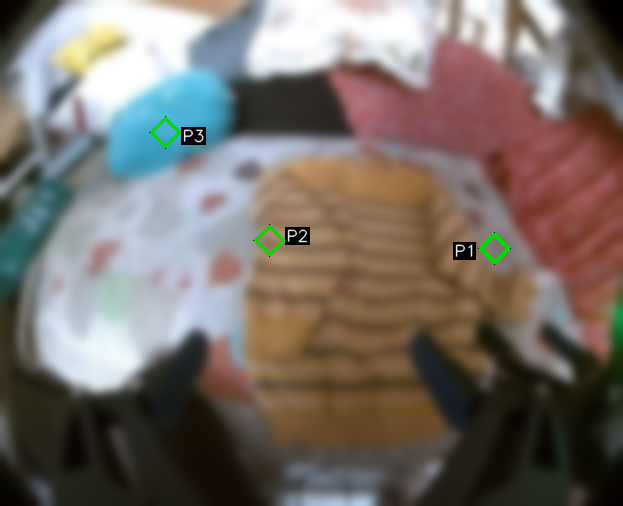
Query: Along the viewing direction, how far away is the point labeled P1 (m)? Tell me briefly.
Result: I'd say 0.384 metres.
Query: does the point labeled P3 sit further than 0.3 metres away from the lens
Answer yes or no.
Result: Yes.
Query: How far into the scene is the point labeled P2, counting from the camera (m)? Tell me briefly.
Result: The camera is 0.336 metres from the point labeled P2.
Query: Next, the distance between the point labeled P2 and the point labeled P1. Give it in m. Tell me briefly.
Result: 0.438 metres or so.
